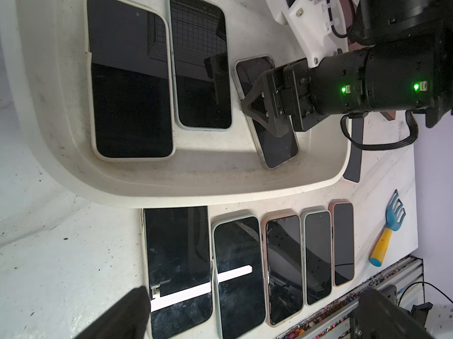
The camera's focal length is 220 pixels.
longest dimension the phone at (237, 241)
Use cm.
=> ~14.9 cm
